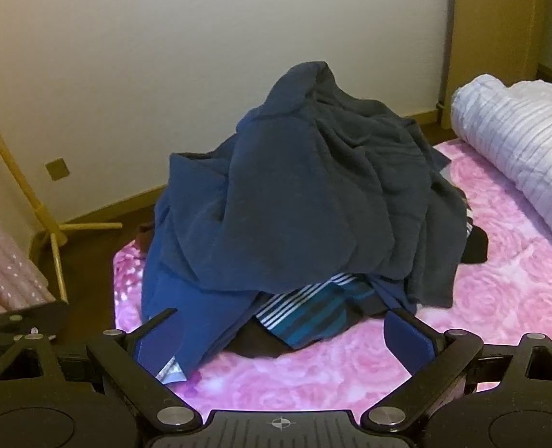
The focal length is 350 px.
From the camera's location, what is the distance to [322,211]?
34.1 cm

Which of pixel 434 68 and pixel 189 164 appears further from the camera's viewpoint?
pixel 434 68

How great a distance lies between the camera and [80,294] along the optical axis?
105.7 cm

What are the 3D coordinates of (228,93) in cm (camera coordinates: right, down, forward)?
(-15.2, -42.0, 111.8)

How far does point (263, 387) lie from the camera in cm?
36.9

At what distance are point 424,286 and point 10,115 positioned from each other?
1158 millimetres

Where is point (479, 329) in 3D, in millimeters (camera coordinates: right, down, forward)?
(261, 134, 401)

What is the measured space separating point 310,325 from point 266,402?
0.099m

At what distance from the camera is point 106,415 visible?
5.3 centimetres

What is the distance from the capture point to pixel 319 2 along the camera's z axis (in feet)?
3.254

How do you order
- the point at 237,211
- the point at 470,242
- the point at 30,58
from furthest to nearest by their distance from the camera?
the point at 30,58 → the point at 470,242 → the point at 237,211

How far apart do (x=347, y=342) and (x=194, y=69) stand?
0.925 meters

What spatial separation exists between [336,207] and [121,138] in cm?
95.8

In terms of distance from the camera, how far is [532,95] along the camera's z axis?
1.774 feet

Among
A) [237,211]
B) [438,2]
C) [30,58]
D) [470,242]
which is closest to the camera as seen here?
[237,211]

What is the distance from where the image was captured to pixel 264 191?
1.076 feet

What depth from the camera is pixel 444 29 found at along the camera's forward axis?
1.190m

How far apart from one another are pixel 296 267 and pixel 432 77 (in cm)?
135.6

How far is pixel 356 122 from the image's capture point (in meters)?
0.396

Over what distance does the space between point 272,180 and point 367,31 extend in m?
1.053

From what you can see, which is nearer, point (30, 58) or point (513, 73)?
point (30, 58)

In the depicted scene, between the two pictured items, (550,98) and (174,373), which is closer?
(174,373)

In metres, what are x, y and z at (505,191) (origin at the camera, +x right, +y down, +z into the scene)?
(0.396, -0.058, 0.539)
